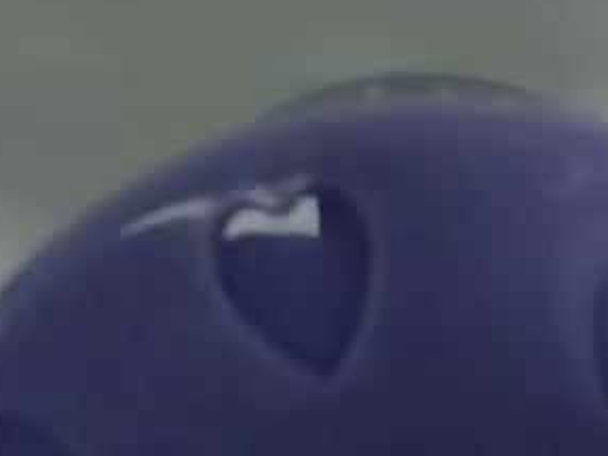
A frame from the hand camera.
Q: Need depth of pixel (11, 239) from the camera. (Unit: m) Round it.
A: ~0.18 m
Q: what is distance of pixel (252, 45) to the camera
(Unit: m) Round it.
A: ~0.16 m
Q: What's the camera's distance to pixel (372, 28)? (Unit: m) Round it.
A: ~0.16 m
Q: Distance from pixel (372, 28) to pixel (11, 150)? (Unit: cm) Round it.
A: ~5 cm
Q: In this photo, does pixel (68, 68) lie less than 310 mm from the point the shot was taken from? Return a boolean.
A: True
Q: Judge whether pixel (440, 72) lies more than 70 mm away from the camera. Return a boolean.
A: True
